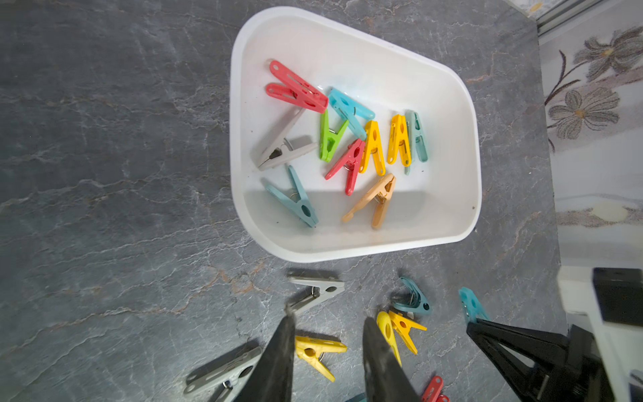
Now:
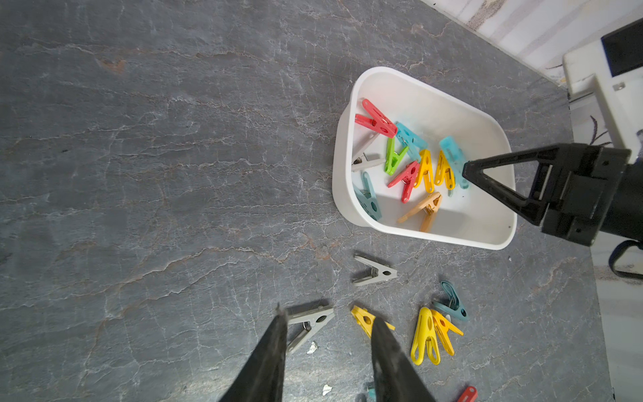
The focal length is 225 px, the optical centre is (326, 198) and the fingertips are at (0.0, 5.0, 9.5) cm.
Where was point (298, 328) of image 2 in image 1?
[218, 387]
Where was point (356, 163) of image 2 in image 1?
[274, 158]
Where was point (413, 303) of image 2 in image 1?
[369, 309]
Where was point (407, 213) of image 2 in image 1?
[352, 208]
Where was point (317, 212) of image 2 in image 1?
[227, 232]
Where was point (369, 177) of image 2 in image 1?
[295, 172]
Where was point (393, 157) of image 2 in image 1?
[328, 138]
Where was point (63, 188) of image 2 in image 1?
out of view
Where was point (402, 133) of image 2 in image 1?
[339, 103]
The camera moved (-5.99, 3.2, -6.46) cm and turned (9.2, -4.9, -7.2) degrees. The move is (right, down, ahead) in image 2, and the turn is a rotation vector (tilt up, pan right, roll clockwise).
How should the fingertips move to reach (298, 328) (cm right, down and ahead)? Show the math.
Match in image 1: (218, 387)
Lens distortion: small
With the camera's turn undone = (218, 387) rotated by (-9.2, 4.9, 7.2) degrees = (198, 431)
Disparity in y = 431 - 328 = 103 px
Pixels from centre = 431 - 198 = 233 px
Depth = (focal length × move down - pixels from centre × move ahead) / disparity = (225 × 3.2 - 233 × (-6.46)) / 103 = (720 - (-1505.18)) / 103 = 2225.18 / 103 = 21.6 cm
Right of the camera ≈ -2.7 cm
Down from the camera ≈ 11.7 cm
From the fingertips = (right, down, depth) - fingertips = (-2.7, 11.7, 21.6) - (0.0, 5.0, 9.5) = (-2.7, 6.7, 12.1) cm
Between the fingers? no
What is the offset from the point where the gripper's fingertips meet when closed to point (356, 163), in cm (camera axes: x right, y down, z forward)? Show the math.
Match in image 1: (274, 158)
Lens distortion: small
With the camera's turn undone = (274, 158) rotated by (-9.2, 4.9, 7.2) degrees = (298, 190)
Disparity in x = 298 - 356 = -58 px
Pixels from centre = 298 - 326 = -28 px
Depth = (focal length × move right - pixels from centre × move ahead) / disparity = (225 × (-5.99) - (-28) × (-6.46)) / (-58) = (-1347.75 - 180.88) / (-58) = -1528.63 / (-58) = 26.4 cm
Right of the camera ≈ 3.6 cm
Down from the camera ≈ -3.8 cm
From the fingertips = (right, down, depth) - fingertips = (3.6, -3.8, 26.4) - (0.0, 5.0, 9.5) = (3.6, -8.8, 16.9) cm
Between the fingers? no
